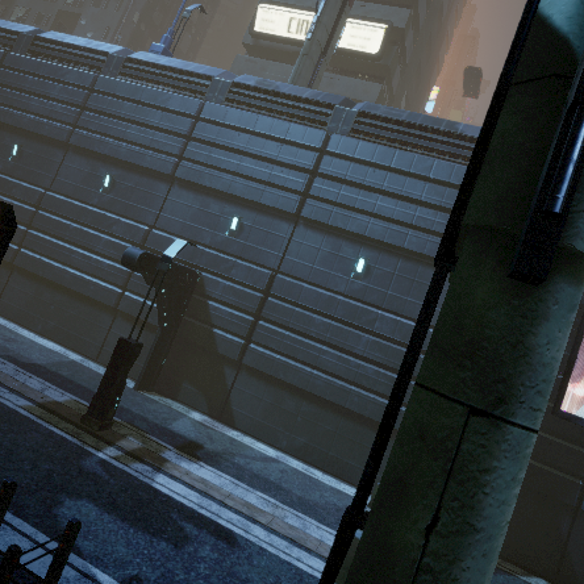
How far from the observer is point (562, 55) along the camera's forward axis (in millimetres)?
2110

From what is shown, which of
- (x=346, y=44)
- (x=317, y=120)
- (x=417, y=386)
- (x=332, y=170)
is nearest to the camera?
(x=417, y=386)

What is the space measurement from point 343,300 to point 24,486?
10.1 meters

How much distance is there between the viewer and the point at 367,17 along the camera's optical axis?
2915 cm

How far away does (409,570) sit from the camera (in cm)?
204

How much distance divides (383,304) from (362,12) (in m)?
25.8

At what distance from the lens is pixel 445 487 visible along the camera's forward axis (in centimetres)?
204

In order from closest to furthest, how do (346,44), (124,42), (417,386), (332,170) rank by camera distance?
(417,386) → (332,170) → (346,44) → (124,42)

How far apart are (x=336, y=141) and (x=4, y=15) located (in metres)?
47.8

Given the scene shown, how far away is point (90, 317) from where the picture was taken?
18.8 metres

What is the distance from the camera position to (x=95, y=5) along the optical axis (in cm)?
4217

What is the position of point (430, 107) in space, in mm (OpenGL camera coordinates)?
(14700, 19473, -42410)

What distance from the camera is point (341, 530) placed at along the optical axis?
121 inches

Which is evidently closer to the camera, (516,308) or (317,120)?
(516,308)

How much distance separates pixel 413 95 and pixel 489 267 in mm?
40890

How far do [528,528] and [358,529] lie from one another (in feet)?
42.7

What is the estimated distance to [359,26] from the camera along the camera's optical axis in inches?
1139

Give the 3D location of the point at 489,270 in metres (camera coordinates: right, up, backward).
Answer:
(1.05, 0.12, -2.12)

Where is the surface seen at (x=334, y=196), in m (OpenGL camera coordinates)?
(1.70, 3.67, -15.92)

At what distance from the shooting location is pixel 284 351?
15.6m

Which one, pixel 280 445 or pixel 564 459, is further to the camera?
pixel 280 445

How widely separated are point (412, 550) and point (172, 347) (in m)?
16.2

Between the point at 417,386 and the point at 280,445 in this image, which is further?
the point at 280,445
